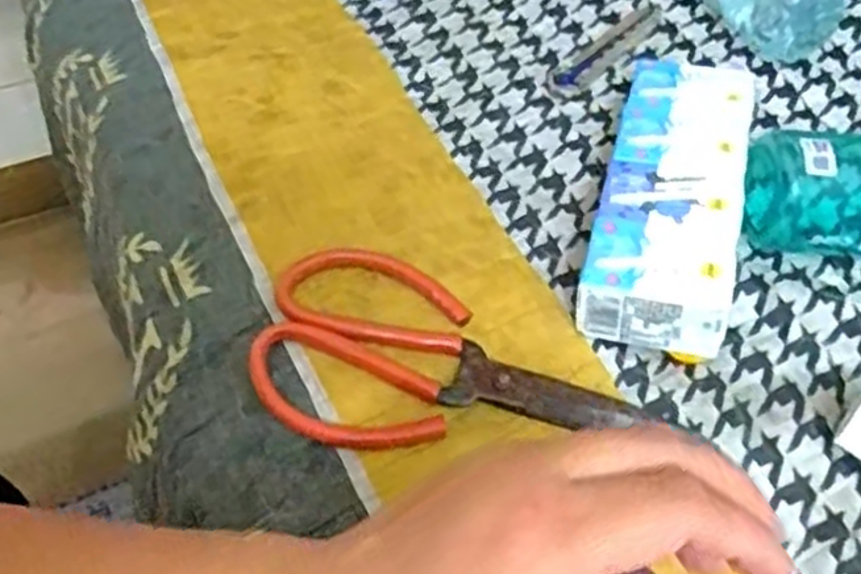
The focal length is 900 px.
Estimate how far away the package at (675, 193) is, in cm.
51.2
